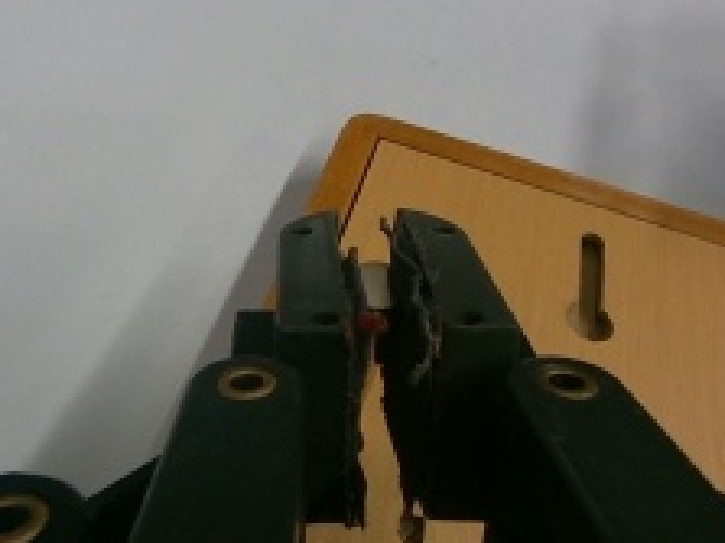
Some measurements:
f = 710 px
Depth check: which is nearer the camera, the surface at (583, 297) or the surface at (664, 421)?
the surface at (664, 421)
How much distance lies between the surface at (664, 421) and the surface at (583, 297), point to point?
approx. 1.2 inches
is the surface at (635, 424) further away than 1.4 inches from cam
True or false?
true
Which is closer to the camera if you compare the surface at (4, 424) and the surface at (677, 125)?
the surface at (4, 424)
